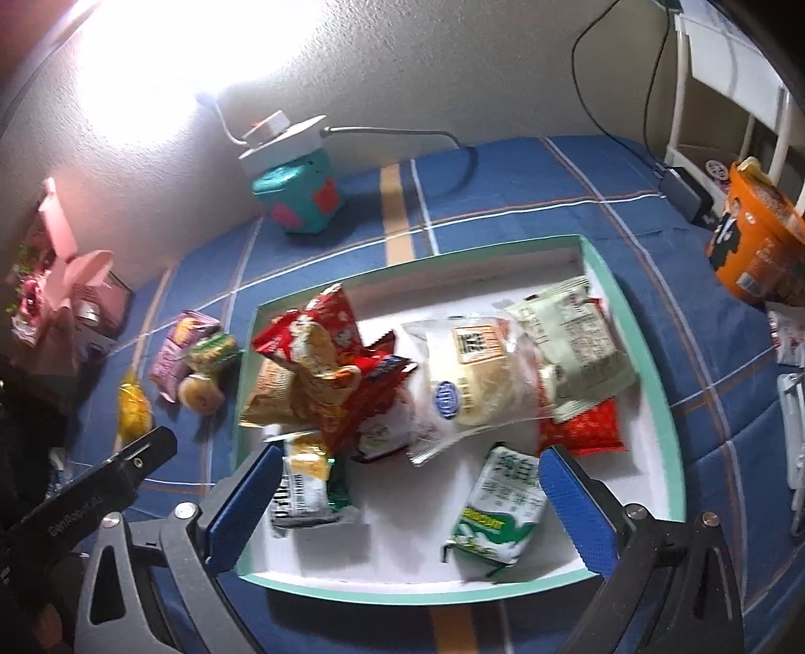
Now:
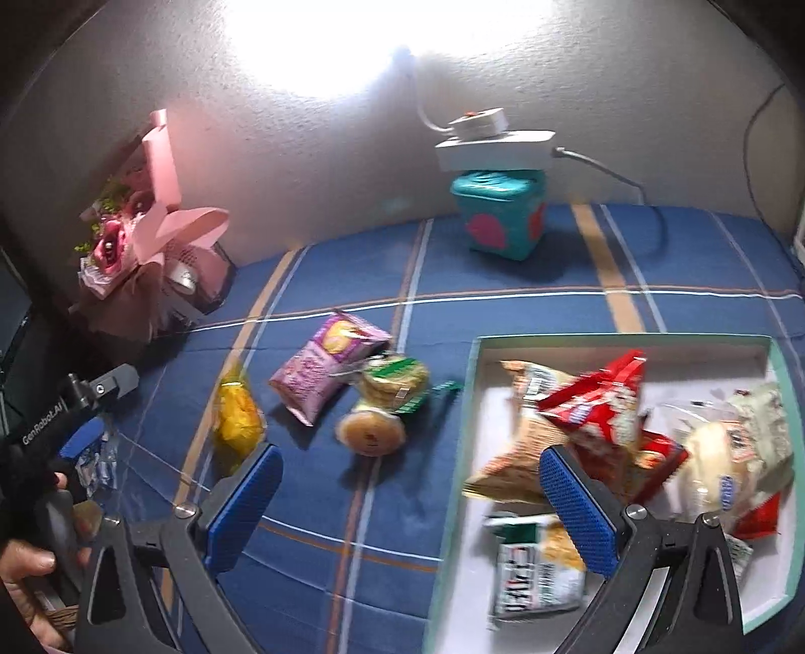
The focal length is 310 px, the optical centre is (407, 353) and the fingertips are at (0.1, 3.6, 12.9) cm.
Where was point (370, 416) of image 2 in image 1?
[193, 381]
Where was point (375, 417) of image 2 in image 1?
[196, 382]
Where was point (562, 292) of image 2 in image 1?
[346, 249]
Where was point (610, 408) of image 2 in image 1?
[291, 334]
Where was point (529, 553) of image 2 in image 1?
[284, 465]
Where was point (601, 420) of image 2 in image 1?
[284, 345]
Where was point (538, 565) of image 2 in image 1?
[290, 475]
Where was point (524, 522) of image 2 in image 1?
[276, 440]
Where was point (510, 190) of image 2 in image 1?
[286, 179]
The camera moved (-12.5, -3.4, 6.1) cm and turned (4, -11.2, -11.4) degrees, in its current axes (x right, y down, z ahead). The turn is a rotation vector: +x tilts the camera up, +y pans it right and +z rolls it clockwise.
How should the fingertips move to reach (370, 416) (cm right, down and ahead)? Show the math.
Same point in image 1: (193, 381)
Lens distortion: too large to triangulate
Estimated depth ≈ 20.5 cm
Right of the camera = (x − centre x) × depth / focal length = (370 − 407) × 20.5 / 310 = -2.4 cm
Down from the camera = (y − centre y) × depth / focal length = (416 − 353) × 20.5 / 310 = 4.2 cm
From the fingertips = (right, down, depth) − fingertips = (-2.4, 4.2, 20.5) − (0.1, 3.6, 12.9) = (-2.5, 0.6, 7.6) cm
Would closing now pinch that exact spot? no
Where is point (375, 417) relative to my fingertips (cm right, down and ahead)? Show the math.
Same point in image 1: (196, 382)
Lens distortion: too large to triangulate
Estimated depth ≈ 20.5 cm
Right of the camera = (x − centre x) × depth / focal length = (375 − 407) × 20.5 / 310 = -2.1 cm
Down from the camera = (y − centre y) × depth / focal length = (417 − 353) × 20.5 / 310 = 4.2 cm
From the fingertips = (right, down, depth) − fingertips = (-2.1, 4.2, 20.5) − (0.1, 3.6, 12.9) = (-2.2, 0.6, 7.6) cm
Would closing now pinch that exact spot? no
